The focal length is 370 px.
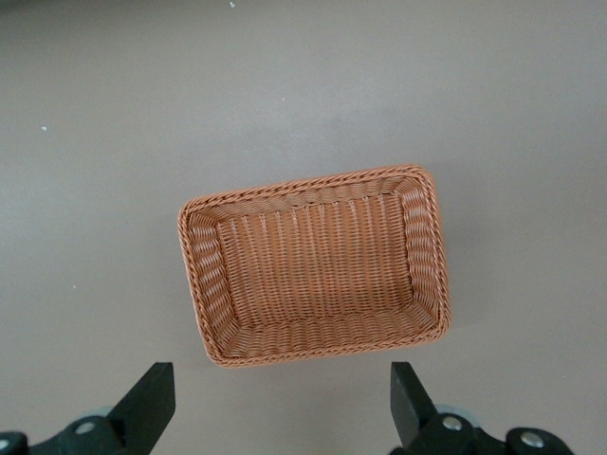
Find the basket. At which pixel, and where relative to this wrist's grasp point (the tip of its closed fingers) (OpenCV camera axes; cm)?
(194,285), offset (-14.2, 1.2, 33.6)

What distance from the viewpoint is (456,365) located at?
56.4cm

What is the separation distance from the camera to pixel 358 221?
21.10 inches

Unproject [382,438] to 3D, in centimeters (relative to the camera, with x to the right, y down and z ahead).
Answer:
(12.2, 33.2, 58.5)

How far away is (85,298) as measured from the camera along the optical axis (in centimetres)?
57.4

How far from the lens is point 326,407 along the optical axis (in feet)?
1.909

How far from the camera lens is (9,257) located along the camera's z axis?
0.571m

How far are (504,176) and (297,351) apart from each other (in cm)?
38.4

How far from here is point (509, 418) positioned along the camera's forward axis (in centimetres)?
57.2

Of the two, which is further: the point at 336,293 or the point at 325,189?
the point at 336,293

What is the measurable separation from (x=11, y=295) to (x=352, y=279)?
53.9 centimetres

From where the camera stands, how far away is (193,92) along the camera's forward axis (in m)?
0.525

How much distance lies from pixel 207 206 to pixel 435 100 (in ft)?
1.141

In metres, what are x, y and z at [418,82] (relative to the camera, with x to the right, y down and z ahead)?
(0.157, -0.208, 0.510)

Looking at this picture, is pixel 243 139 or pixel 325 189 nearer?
pixel 325 189

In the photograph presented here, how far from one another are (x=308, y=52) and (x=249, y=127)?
0.132m

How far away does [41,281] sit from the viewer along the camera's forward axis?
1.883 feet

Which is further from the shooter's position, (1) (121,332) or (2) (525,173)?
(1) (121,332)
